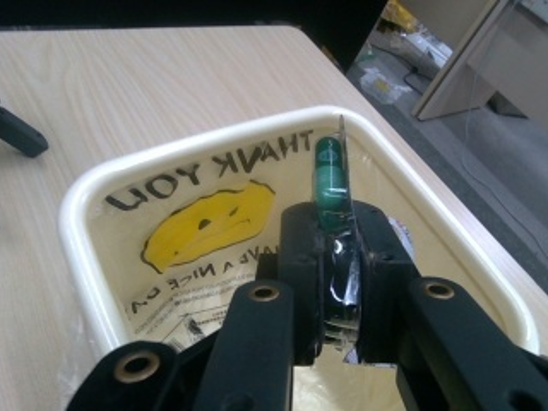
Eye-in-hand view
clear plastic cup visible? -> Nope
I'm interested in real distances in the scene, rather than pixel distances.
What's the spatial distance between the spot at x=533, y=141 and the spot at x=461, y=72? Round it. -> Around 69 centimeters
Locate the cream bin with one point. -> x=93, y=283
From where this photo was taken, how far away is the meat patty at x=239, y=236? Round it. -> Meat patty not found
